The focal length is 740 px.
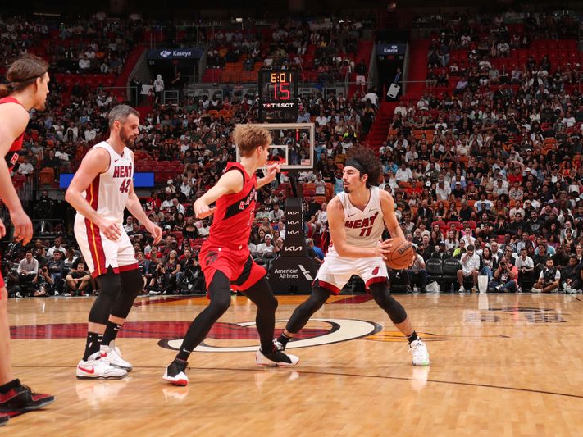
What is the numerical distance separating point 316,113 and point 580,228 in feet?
35.1

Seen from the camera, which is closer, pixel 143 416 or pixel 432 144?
pixel 143 416

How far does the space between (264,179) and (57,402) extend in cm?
245

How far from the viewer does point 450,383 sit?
5.14 metres

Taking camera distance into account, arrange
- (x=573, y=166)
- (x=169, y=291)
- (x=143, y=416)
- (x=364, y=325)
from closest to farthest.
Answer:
(x=143, y=416) < (x=364, y=325) < (x=169, y=291) < (x=573, y=166)

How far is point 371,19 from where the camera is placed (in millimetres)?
32833

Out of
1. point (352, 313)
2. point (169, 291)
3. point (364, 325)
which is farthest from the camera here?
point (169, 291)

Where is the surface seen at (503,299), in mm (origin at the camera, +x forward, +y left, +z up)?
(13398, -3816, -1459)

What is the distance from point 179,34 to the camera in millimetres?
32654

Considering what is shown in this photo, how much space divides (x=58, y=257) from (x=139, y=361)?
11558 mm

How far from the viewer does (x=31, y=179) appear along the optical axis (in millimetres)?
22487

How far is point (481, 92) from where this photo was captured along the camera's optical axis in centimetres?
2559

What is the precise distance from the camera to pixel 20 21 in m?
32.9

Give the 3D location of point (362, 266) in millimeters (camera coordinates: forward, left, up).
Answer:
(6157, -584, -394)

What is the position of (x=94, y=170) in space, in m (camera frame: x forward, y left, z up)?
(5.44, 1.45, 0.36)

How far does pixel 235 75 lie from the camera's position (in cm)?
2913

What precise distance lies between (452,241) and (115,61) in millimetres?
19292

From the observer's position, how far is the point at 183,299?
568 inches

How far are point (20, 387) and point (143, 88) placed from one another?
2572cm

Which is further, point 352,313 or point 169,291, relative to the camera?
point 169,291

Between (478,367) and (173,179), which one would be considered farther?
(173,179)

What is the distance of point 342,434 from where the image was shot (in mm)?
3725

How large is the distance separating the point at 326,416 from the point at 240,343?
3.42 meters
